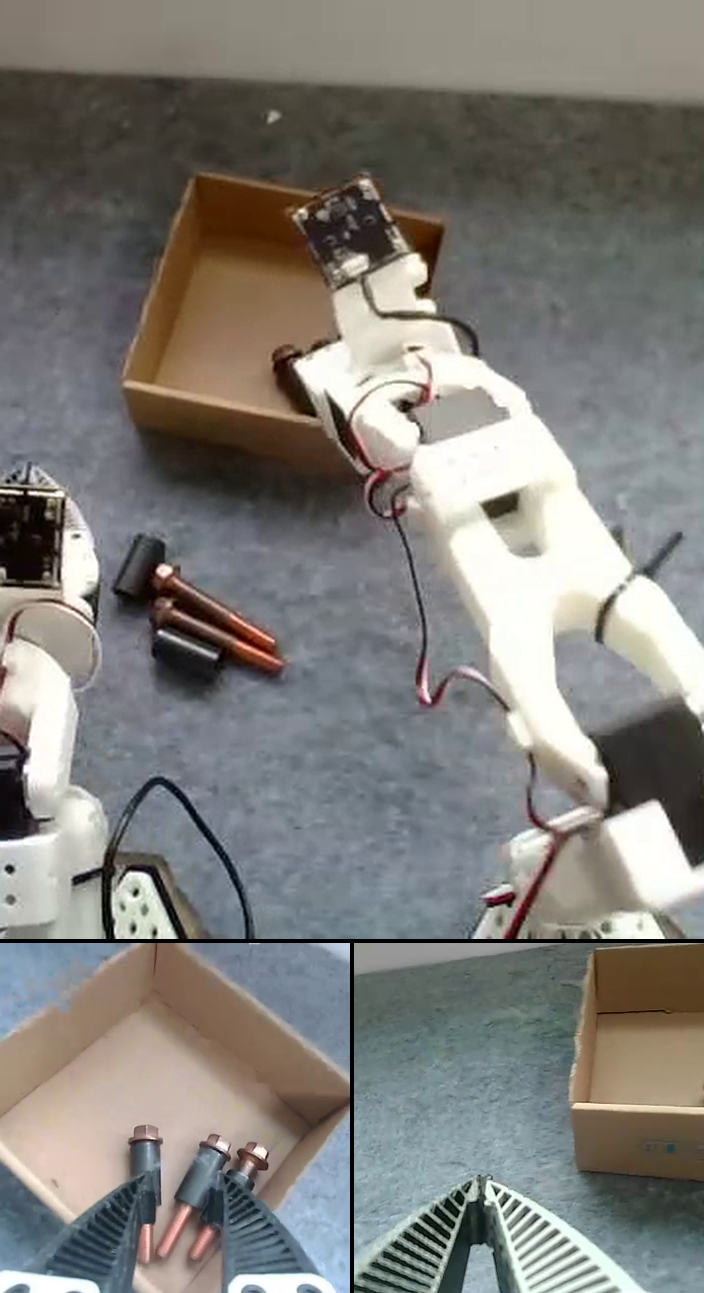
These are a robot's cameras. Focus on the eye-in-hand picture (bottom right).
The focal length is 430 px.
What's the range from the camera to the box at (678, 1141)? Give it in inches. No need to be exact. Approximately 8 in.
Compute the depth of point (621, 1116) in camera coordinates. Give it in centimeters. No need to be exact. Approximately 20 cm.
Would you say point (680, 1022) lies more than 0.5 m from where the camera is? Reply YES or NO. NO.
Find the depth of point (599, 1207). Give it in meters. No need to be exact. Approximately 0.22 m.
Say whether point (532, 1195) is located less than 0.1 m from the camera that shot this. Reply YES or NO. NO.
